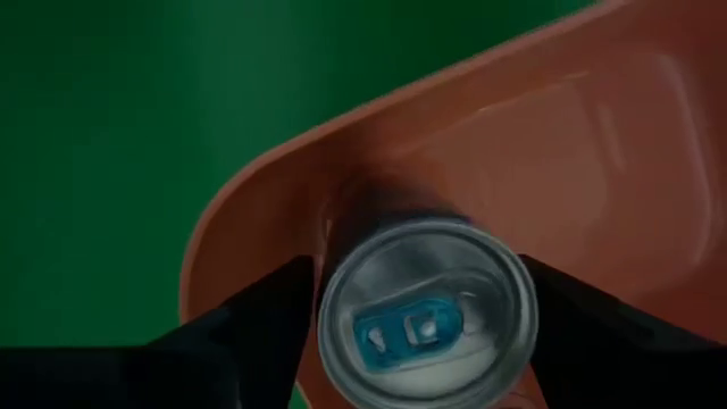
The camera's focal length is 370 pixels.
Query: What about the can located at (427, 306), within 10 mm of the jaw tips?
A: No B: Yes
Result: A: No
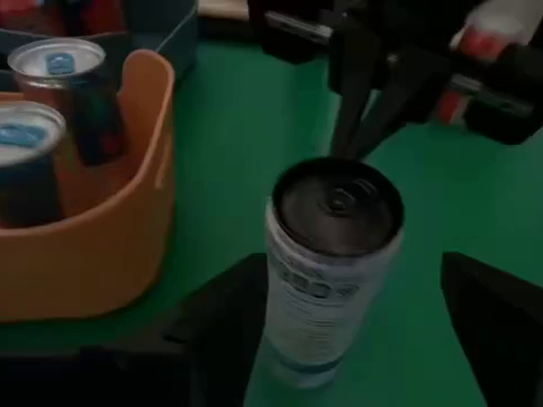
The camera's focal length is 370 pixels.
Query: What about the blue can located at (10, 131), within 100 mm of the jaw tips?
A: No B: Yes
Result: A: No
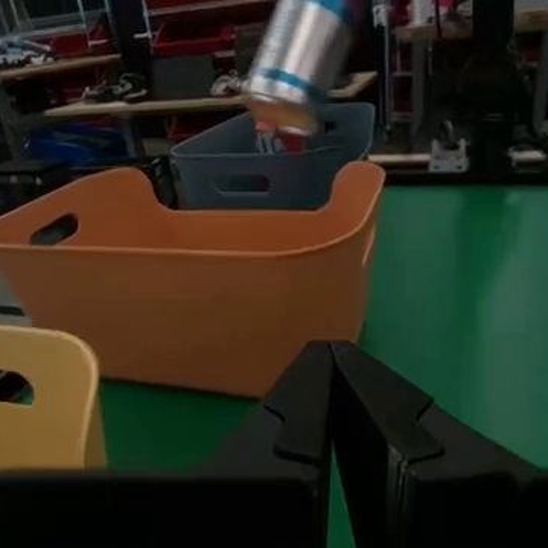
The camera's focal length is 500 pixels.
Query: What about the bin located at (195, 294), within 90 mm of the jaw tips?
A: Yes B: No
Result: B: No
